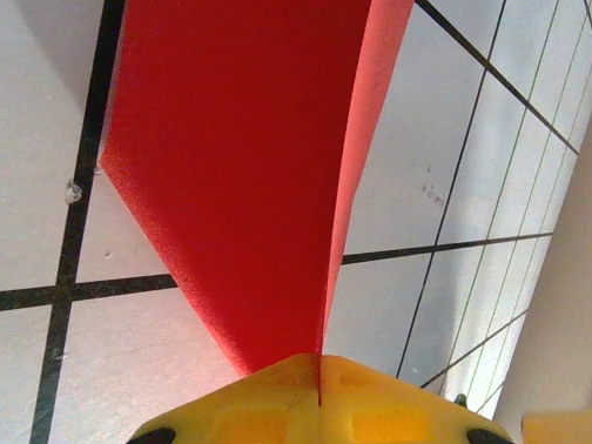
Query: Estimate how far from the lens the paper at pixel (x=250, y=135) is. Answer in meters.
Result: 0.116
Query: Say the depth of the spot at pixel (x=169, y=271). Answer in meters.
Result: 0.114
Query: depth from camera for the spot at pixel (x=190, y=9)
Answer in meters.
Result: 0.096
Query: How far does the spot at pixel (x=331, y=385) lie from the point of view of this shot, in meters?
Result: 0.077
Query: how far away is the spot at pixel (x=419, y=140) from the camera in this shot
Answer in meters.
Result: 0.199
